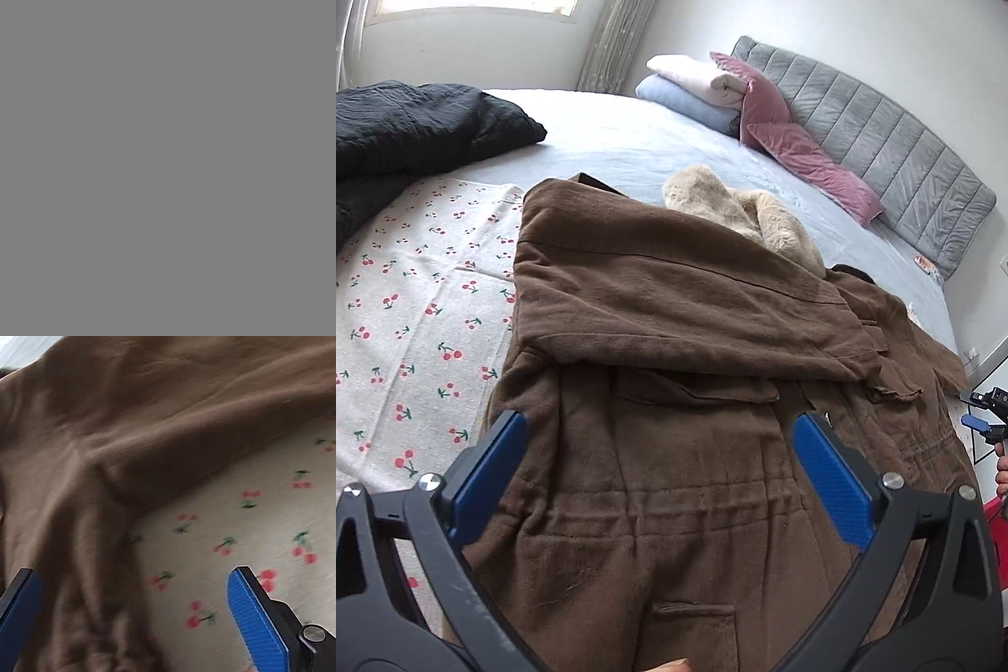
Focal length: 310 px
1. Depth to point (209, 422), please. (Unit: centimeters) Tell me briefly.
Looks like 16.6 cm.
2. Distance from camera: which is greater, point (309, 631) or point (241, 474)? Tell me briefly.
The farther one is point (241, 474).
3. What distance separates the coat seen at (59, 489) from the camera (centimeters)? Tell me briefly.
Close to 16.3 cm.
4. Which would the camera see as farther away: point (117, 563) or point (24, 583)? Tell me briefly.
That would be point (117, 563).
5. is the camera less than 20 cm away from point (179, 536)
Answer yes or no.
Yes.
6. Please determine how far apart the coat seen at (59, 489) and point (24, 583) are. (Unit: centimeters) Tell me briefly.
It's about 7.8 cm.
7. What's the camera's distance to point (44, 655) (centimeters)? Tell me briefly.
Around 12.7 cm.
